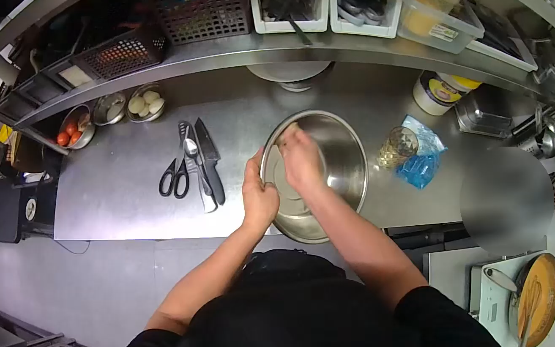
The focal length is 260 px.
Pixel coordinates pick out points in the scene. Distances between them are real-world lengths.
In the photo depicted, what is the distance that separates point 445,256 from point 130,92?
1.07m

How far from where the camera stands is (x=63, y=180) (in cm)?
71.3

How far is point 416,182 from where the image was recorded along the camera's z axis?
661 mm

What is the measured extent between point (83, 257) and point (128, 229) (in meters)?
1.25

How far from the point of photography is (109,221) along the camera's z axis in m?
0.66

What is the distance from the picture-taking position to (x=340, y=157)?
75.5 centimetres

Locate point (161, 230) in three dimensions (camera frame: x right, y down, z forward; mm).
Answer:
(-321, 149, 654)

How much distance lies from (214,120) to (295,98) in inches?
9.65

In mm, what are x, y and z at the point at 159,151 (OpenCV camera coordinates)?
(-342, -74, 707)

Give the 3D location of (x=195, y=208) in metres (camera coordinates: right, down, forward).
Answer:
(-0.217, 0.090, 0.660)

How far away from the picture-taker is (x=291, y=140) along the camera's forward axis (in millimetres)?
487

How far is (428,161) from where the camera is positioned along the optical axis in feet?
2.08

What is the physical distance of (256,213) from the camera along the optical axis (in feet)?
1.37

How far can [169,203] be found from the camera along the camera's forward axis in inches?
26.13

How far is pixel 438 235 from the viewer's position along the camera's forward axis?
0.60m

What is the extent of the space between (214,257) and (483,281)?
2.188 ft

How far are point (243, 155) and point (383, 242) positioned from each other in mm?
441
